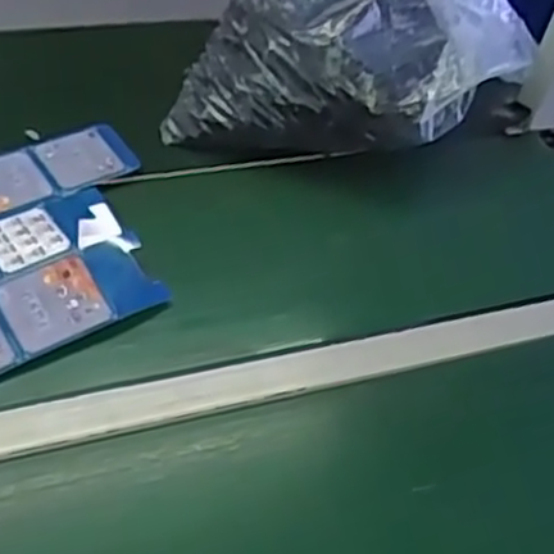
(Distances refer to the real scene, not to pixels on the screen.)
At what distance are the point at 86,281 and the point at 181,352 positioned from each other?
104 millimetres

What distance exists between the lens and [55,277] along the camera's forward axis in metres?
0.761

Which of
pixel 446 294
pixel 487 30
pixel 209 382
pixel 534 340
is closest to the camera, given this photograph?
pixel 209 382

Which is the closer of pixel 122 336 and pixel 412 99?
pixel 122 336

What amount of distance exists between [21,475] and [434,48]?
0.572m

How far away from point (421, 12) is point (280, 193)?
289 millimetres

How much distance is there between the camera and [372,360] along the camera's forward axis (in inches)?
30.52

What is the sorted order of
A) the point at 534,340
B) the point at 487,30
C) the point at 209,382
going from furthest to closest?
the point at 487,30, the point at 534,340, the point at 209,382

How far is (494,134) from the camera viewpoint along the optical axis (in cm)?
103.2

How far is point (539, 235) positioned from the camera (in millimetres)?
978

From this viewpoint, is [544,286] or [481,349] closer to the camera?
[481,349]

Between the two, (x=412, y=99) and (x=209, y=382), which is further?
(x=412, y=99)

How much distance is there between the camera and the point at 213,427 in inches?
27.93

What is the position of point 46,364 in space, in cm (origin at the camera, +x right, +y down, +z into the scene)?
(-19.2, 7.3, 72.8)

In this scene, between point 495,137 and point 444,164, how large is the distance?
0.067 m

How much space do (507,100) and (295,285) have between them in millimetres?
347

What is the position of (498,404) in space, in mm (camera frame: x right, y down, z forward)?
(206, 119, 813)

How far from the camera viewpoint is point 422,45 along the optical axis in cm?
90.4

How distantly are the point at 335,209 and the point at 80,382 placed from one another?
1.535 ft

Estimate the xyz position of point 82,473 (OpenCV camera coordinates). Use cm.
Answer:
(-14.8, 15.0, 66.6)

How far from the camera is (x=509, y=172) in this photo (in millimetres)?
1008

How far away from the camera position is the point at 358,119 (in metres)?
0.883

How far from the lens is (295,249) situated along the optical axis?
43.74 inches
